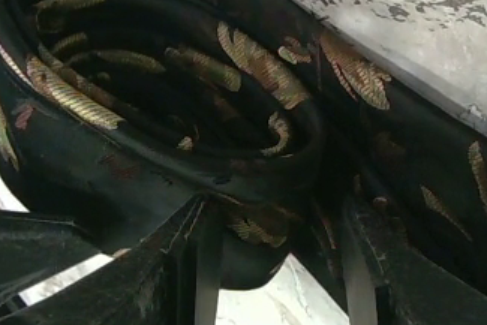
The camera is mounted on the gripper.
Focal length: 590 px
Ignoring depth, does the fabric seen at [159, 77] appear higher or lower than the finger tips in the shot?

In the shot, the fabric seen at [159, 77] appears higher than the finger tips.

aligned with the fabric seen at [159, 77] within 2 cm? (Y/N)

N

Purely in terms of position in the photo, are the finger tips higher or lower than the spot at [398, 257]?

The finger tips are higher in the photo.

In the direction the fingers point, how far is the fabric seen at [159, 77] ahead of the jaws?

Still 1.4 in.

